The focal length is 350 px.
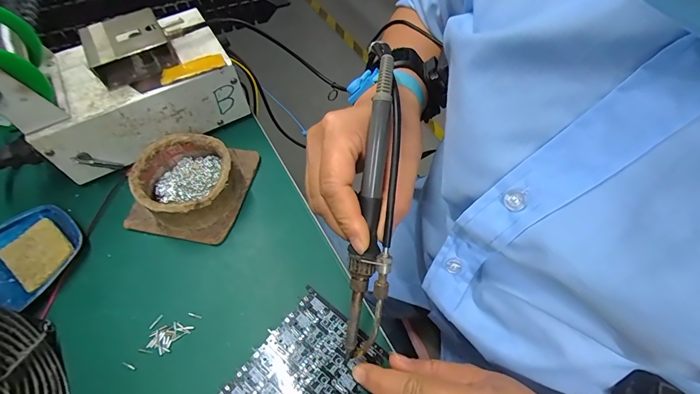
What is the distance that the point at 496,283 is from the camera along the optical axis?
24.3cm

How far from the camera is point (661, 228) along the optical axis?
0.15 m

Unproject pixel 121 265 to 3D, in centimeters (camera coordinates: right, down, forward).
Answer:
(-19.4, 5.8, 29.9)

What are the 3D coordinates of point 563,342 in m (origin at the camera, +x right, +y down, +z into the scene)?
(0.137, 0.093, 0.226)

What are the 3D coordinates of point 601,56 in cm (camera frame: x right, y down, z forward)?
(12.0, -6.7, 16.7)

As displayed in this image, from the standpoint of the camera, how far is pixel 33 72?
10.30 inches

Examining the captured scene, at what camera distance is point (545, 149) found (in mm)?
185

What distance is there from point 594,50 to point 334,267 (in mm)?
218

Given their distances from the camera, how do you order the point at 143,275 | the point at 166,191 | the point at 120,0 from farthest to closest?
1. the point at 120,0
2. the point at 166,191
3. the point at 143,275

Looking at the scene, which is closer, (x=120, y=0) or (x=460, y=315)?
(x=460, y=315)

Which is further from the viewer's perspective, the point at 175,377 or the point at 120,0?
the point at 120,0

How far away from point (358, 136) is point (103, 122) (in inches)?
9.17

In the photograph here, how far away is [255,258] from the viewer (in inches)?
11.73

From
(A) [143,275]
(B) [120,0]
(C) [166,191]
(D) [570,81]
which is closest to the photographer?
(D) [570,81]

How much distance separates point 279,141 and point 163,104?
241 mm

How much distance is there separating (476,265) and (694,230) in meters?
0.13

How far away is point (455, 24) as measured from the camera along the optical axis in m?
0.25

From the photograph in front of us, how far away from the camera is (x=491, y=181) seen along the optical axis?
20.8cm

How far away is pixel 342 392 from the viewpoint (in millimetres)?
242

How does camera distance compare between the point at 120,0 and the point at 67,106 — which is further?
the point at 120,0

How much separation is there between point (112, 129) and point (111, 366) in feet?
0.64

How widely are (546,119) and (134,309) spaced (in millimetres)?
316

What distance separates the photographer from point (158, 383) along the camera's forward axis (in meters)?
0.25
